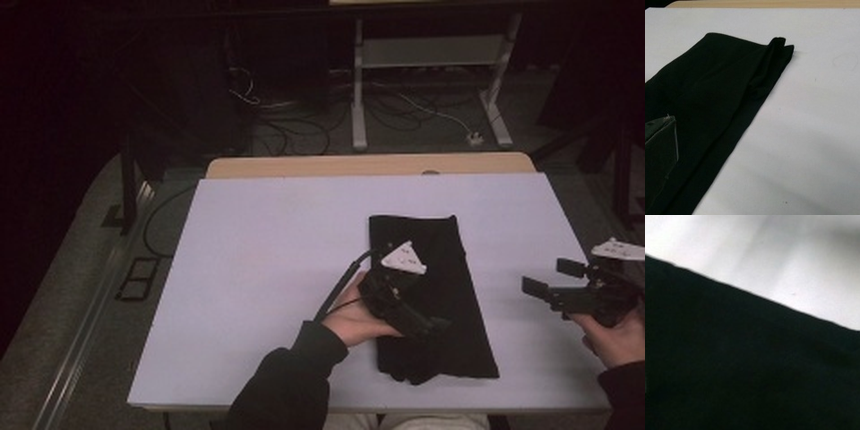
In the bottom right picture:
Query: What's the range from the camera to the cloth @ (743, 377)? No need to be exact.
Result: 7 inches.
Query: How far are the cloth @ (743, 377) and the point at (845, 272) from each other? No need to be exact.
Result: 6 inches.
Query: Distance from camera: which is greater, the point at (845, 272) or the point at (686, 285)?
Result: The point at (845, 272).
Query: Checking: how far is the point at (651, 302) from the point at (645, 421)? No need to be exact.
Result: 4 inches.
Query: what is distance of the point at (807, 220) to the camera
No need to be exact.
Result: 12 inches.
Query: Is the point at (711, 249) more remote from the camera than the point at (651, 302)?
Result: Yes.
